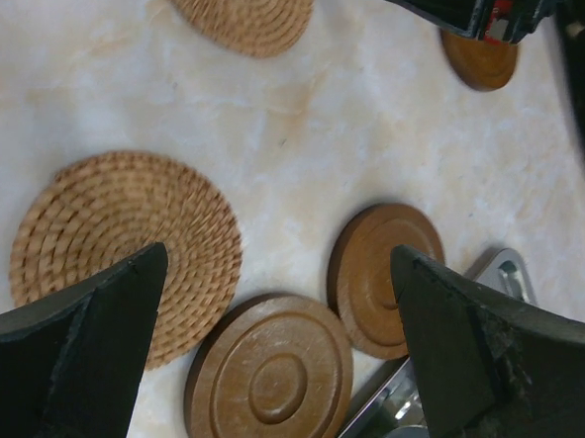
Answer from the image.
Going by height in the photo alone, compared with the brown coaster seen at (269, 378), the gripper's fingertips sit higher.
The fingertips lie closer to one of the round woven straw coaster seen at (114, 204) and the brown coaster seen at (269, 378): the round woven straw coaster.
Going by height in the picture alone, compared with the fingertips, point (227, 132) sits higher.
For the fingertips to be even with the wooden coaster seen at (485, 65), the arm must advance 9.1 in.
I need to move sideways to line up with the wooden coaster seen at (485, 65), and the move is 7.1 in right.
